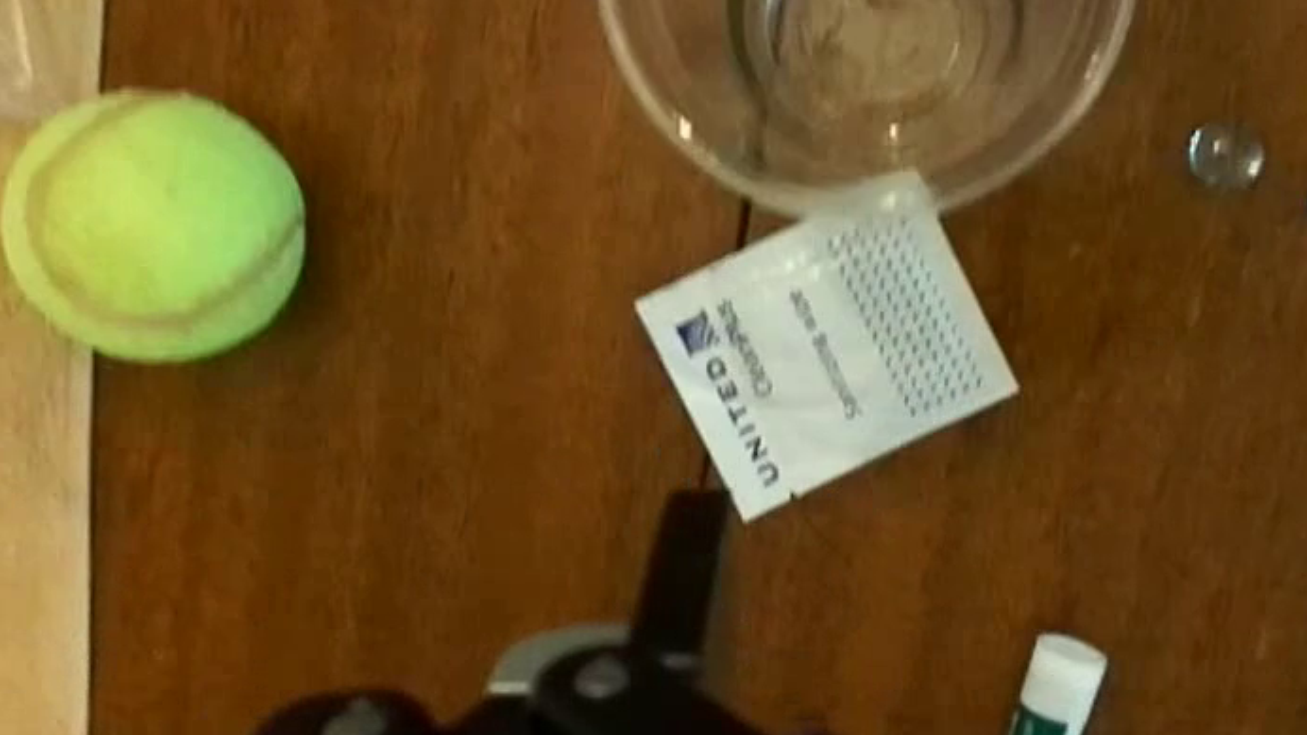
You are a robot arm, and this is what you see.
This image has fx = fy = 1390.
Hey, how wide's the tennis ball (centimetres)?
7.0cm

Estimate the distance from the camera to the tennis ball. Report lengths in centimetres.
31.5cm

